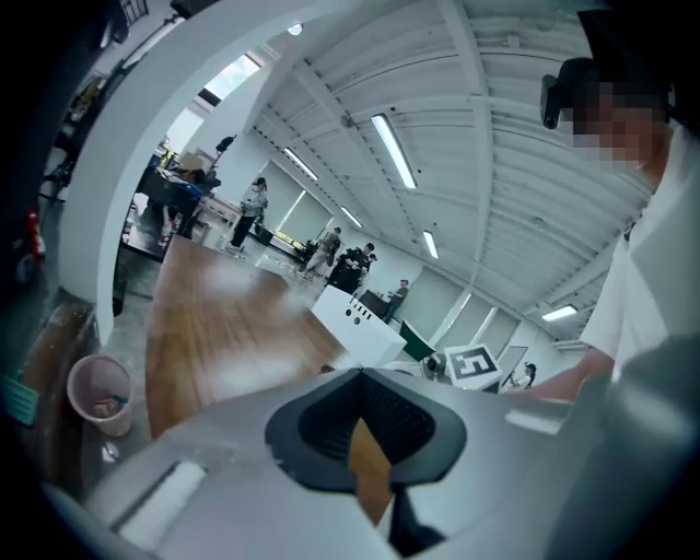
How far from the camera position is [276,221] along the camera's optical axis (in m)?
4.55

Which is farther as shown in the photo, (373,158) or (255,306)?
(373,158)

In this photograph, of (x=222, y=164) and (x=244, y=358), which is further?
(x=222, y=164)

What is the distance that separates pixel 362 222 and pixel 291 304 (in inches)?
175.94

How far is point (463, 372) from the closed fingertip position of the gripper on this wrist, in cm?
16.0

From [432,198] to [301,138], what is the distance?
3042 millimetres

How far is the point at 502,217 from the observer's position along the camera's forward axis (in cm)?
187.5

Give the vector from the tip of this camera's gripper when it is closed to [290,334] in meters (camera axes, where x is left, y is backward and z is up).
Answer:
(0.220, -0.390, -0.106)

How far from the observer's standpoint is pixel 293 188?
4.37 m

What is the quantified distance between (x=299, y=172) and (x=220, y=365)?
544.5 centimetres

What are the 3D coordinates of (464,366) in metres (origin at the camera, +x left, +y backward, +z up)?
(-0.145, -0.186, -0.111)

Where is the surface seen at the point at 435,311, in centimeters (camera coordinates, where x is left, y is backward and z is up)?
(-211.1, -412.0, -70.2)

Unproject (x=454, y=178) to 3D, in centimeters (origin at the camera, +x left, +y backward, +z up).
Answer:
(-140.7, -193.0, 152.5)

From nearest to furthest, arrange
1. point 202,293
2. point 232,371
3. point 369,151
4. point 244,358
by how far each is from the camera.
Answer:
point 232,371, point 244,358, point 202,293, point 369,151

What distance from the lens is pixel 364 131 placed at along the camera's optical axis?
6.635 ft

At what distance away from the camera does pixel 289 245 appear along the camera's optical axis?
473.2 cm

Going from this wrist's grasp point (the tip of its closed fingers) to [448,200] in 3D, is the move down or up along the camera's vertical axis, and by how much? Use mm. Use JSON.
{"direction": "up", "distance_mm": 1491}

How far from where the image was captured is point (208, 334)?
276mm

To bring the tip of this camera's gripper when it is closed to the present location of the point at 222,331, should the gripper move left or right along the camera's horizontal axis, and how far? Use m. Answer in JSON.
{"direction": "left", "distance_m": 0.314}

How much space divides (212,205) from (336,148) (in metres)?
3.77

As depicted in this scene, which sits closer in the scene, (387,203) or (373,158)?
(373,158)

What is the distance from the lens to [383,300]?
4735 millimetres

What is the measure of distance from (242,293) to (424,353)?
14.463ft

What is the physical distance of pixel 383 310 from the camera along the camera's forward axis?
4.72 meters

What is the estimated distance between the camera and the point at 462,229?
113.16 inches

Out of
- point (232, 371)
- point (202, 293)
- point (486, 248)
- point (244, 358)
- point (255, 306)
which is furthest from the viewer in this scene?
point (486, 248)

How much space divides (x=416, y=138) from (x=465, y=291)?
11.976ft
